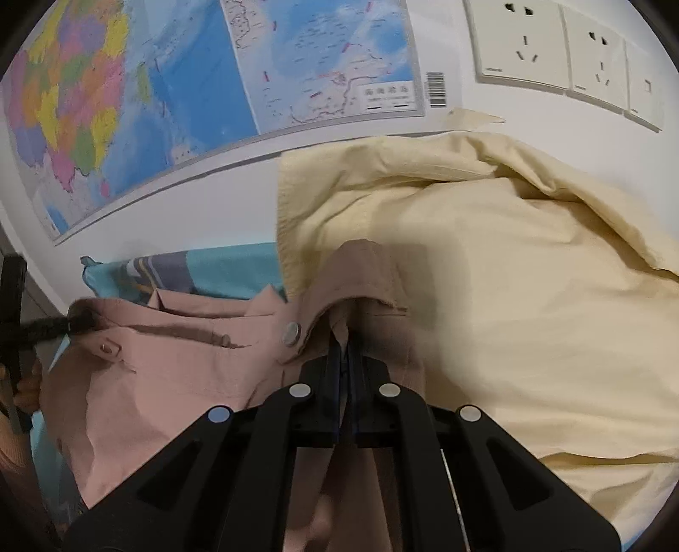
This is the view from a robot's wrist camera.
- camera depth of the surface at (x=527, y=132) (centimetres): 13.3
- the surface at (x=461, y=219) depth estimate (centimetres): 11.6
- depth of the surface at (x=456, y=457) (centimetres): 5.6
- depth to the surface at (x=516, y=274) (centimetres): 10.2
